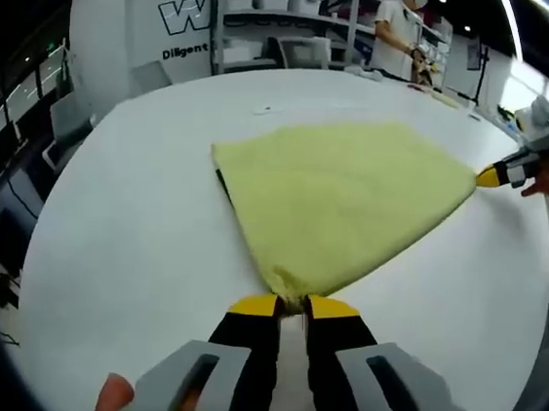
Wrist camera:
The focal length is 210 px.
Operator: How far apart are the white table at pixel (122, 226) and the pale yellow fleecy garment at pixel (346, 196) in real space, point to point?
Robot: 223 mm
Operator: how about the pale yellow fleecy garment at pixel (346, 196), is it farther than 420 mm from the camera
Robot: No
Operator: Quick one: how much further out is the point at (357, 96) than the white table at pixel (122, 226)?
Robot: 324 mm
Operator: Give the depth of the dark strip at pixel (222, 179) relative to the camera.
Robot: 206 mm
Operator: Guess how far the point at (247, 181) is from the lens.
Robot: 197 mm
Operator: What's the distance between the point at (192, 56) and the dark strip at pixel (222, 179)?
Robot: 2409 mm
Operator: What's the distance from my viewpoint to the point at (274, 70)?
Robot: 801 mm
Operator: Estimate the distance from the camera to the point at (290, 38).
Robot: 1132 mm
